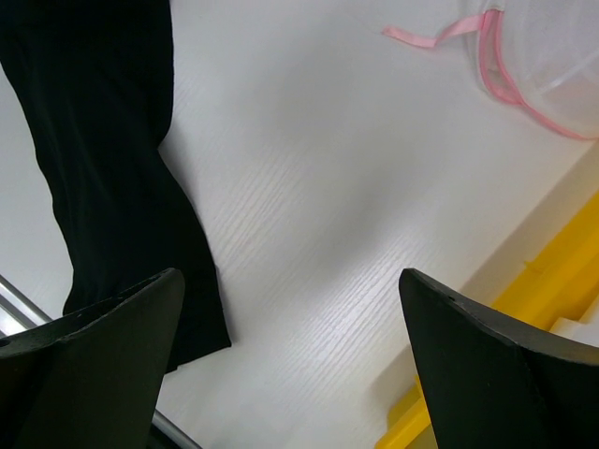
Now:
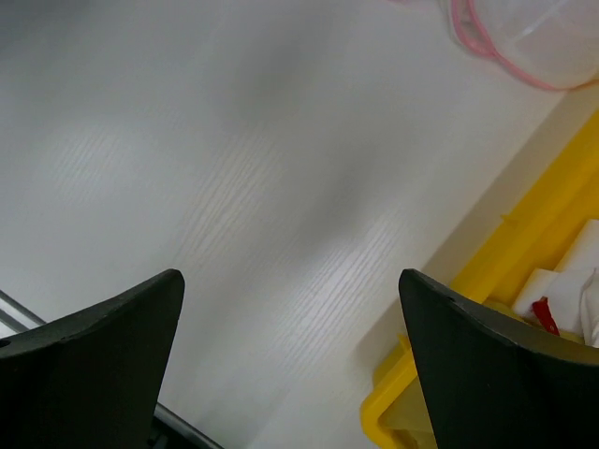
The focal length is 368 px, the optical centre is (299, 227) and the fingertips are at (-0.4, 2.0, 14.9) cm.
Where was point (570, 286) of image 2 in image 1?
[594, 339]
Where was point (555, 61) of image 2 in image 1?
[583, 112]
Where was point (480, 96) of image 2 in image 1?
[505, 142]
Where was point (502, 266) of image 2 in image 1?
[523, 317]
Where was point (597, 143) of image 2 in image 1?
out of view
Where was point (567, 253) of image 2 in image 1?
[593, 304]
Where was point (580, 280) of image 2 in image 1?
out of view
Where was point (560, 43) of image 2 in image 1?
[588, 95]
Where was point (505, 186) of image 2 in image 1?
[530, 232]
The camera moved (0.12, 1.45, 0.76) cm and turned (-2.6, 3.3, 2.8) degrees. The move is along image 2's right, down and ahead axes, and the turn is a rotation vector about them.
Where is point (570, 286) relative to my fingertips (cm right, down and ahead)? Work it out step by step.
In image 1: (594, 339)
Lens distortion: small
Corrected for the turn = (594, 339) rotated by (2.6, -3.3, -2.8) degrees = (562, 303)
Disparity in y = 303 − 286 = 17 px
Pixels from centre = 303 − 227 = 76 px
Depth = (focal length × move down − pixels from centre × move ahead) / disparity = (368 × 1.45 − 76 × 0.76) / 17 = (533.6 − 57.76) / 17 = 475.84 / 17 = 28.0 cm
Right of the camera ≈ 20.9 cm
Down from the camera ≈ 4.6 cm
Offset = (right, down, depth) − fingertips = (20.9, 4.6, 28.0) − (-0.4, 2.0, 14.9) = (21.3, 2.6, 13.1) cm
Between the fingers? no
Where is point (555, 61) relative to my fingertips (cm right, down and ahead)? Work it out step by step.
In image 1: (583, 112)
Lens distortion: small
Corrected for the turn = (583, 112) rotated by (2.6, -3.3, -2.8) degrees = (549, 86)
Disparity in y = 86 − 61 = 25 px
Pixels from centre = 86 − 227 = -141 px
Depth = (focal length × move down − pixels from centre × move ahead) / disparity = (368 × 1.45 − (-141) × 0.76) / 25 = (533.6 − (-107.16)) / 25 = 640.76 / 25 = 25.6 cm
Right of the camera ≈ 18.1 cm
Down from the camera ≈ -11.8 cm
Offset = (right, down, depth) − fingertips = (18.1, -11.8, 25.6) − (-0.4, 2.0, 14.9) = (18.5, -13.8, 10.7) cm
Between the fingers? no
